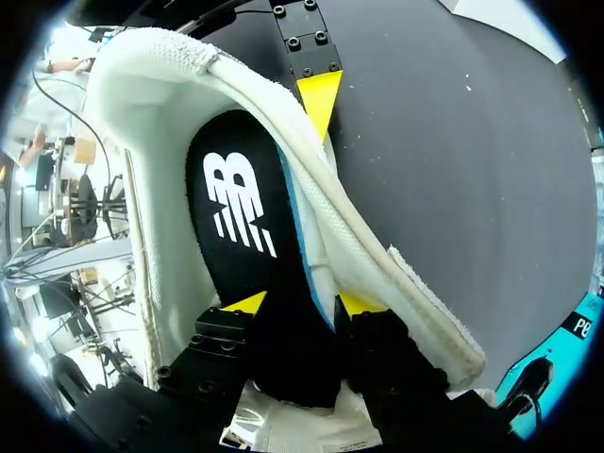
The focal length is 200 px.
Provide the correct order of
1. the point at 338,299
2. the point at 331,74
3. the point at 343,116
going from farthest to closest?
the point at 343,116 > the point at 338,299 > the point at 331,74

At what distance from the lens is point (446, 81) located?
0.301 feet

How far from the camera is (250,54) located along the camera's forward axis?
12.8 centimetres

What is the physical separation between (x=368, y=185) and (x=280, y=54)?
0.427ft

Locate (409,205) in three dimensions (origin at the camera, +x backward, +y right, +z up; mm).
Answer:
(-109, 65, 10)

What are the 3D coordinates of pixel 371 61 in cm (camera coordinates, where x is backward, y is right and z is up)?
(-10.6, 5.1, 11.8)

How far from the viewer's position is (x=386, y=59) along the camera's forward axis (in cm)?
10.2

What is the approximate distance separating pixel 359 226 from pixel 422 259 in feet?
0.234

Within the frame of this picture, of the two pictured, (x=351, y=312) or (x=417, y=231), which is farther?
(x=417, y=231)

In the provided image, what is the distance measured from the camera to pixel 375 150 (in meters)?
0.112

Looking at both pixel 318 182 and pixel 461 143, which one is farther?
pixel 461 143

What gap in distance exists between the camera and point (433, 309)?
0.066 metres

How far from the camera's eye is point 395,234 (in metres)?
0.113

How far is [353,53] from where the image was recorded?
10.8cm

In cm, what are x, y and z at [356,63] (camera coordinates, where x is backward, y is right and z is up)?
(-10.9, 3.9, 11.6)

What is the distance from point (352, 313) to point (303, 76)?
10.4 cm

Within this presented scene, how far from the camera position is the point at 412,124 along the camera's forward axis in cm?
10.4

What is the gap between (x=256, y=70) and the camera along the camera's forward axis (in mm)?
127

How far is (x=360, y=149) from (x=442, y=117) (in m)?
0.067

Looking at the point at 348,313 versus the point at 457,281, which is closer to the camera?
the point at 348,313

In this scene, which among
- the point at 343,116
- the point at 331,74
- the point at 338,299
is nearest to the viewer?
the point at 331,74

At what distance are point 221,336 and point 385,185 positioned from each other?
11.8 cm

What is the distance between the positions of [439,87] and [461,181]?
0.236 feet
